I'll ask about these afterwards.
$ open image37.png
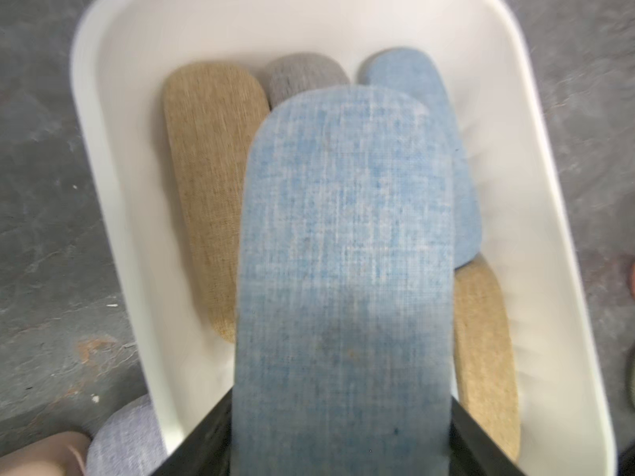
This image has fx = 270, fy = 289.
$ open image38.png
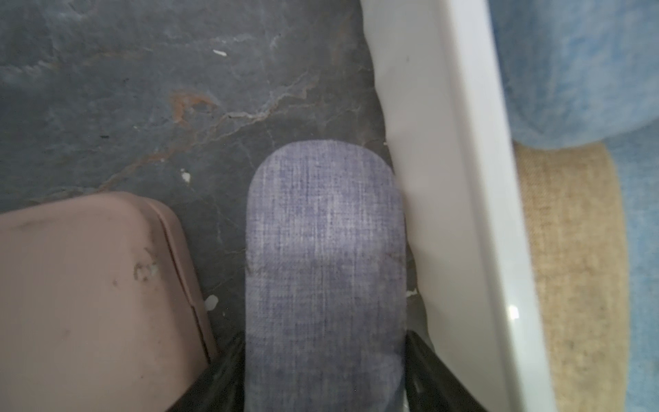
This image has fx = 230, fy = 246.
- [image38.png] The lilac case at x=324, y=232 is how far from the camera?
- ~7.6 cm
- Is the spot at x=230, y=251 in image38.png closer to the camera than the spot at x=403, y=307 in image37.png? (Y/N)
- N
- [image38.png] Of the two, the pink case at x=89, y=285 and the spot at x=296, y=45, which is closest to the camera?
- the pink case at x=89, y=285
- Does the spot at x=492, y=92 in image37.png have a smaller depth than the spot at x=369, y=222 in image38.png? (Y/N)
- N
